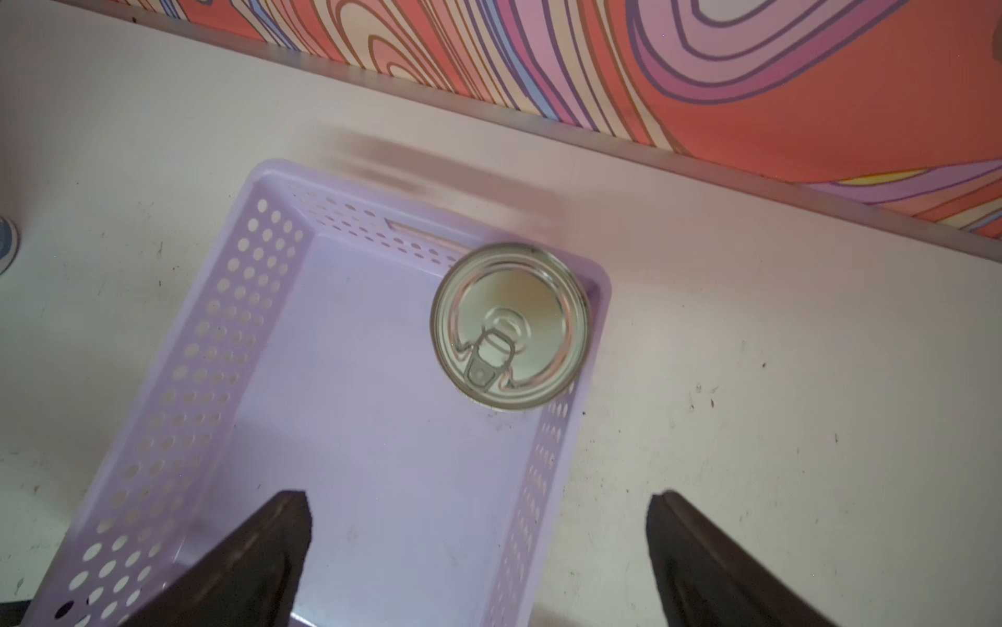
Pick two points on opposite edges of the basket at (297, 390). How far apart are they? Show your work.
Actual span: about 26.8 cm
Edge pixels: (141, 388), (555, 518)
Span in pixels = sqrt((555 - 141)^2 + (518 - 388)^2) = 434 px
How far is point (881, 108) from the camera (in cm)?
26.8
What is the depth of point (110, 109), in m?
0.348
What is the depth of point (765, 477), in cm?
27.9
